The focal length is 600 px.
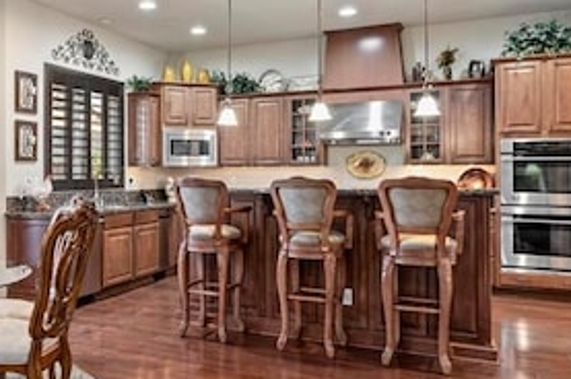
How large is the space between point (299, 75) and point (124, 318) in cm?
422

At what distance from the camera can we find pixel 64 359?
2.88 meters

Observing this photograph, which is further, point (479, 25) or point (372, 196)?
point (479, 25)

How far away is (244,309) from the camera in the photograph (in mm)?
4861

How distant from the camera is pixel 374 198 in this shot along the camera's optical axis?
15.0 feet

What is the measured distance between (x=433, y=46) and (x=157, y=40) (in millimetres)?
3368

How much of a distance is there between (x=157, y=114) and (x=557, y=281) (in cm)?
458

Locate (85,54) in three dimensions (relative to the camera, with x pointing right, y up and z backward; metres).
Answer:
(-2.29, 1.55, -6.46)

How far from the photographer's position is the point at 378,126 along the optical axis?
285 inches

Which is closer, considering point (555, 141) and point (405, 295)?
point (405, 295)

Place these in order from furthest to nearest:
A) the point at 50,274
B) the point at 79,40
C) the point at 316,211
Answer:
the point at 79,40 → the point at 316,211 → the point at 50,274

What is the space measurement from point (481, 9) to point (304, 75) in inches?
84.3

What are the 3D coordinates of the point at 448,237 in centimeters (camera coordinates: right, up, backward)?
(103, -31, -435)

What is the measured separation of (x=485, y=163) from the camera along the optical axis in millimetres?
7167

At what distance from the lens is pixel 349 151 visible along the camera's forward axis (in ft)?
25.5

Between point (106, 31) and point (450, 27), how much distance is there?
4.05 m

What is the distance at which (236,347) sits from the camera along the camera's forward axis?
4414mm

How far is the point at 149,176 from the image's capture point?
25.6ft

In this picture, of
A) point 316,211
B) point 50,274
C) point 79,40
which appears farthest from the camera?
point 79,40

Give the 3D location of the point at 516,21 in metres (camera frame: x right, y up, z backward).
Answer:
(2.45, 1.88, -7.30)

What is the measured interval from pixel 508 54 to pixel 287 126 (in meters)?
2.51

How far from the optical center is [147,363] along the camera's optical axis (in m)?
3.90

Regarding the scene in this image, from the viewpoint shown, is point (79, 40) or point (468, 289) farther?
point (79, 40)
